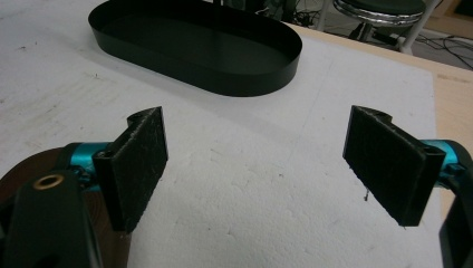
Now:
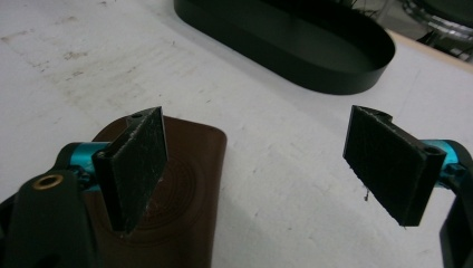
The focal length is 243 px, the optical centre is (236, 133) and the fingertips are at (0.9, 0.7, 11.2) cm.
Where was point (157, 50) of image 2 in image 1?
[79, 85]
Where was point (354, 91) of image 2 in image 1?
[271, 89]
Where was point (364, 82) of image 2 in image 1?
[279, 79]
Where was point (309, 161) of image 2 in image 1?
[229, 162]
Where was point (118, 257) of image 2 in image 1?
out of view
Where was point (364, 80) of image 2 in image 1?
[279, 78]
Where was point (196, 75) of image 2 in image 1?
[119, 102]
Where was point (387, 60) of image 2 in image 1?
[296, 55]
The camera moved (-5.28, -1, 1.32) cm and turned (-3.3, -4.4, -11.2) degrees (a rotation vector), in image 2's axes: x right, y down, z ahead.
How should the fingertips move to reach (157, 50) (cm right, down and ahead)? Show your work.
In image 1: (79, 85)
Lens distortion: small
Corrected for the turn = (79, 85) rotated by (3.3, 4.4, 11.2) degrees = (115, 46)
Shift in x = 115 - 157 = -42 px
Pixels from centre = 115 - 236 = -121 px
Depth = (focal length × move right - pixels from centre × move ahead) / shift = (243 × (-5.28) - (-121) × 1.32) / (-42) = (-1283.04 - (-159.72)) / (-42) = -1123.32 / (-42) = 26.7 cm
Right of the camera = (x - centre x) × depth / focal length = (157 - 236) × 26.7 / 243 = -8.7 cm
Down from the camera = (y - centre y) × depth / focal length = (50 - 133) × 26.7 / 243 = -9.1 cm
From the fingertips = (right, down, depth) - fingertips = (-8.7, -9.1, 26.7) - (0.9, 0.7, 11.2) = (-9.6, -9.8, 15.5) cm
Between the fingers? no
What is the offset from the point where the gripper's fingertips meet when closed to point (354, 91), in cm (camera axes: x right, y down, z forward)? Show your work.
In image 1: (271, 89)
Lens distortion: small
Corrected for the turn = (271, 89) rotated by (3.3, 4.4, 11.2) degrees = (300, 83)
Shift in x = 300 - 354 = -54 px
Pixels from centre = 300 - 236 = 64 px
Depth = (focal length × move right - pixels from centre × move ahead) / shift = (243 × (-5.28) - 64 × 1.32) / (-54) = (-1283.04 - 84.48) / (-54) = -1367.52 / (-54) = 25.3 cm
Right of the camera = (x - centre x) × depth / focal length = (354 - 236) × 25.3 / 243 = 12.3 cm
Down from the camera = (y - centre y) × depth / focal length = (91 - 133) × 25.3 / 243 = -4.4 cm
From the fingertips = (right, down, depth) - fingertips = (12.3, -4.4, 25.3) - (0.9, 0.7, 11.2) = (11.4, -5.1, 14.1) cm
Between the fingers? no
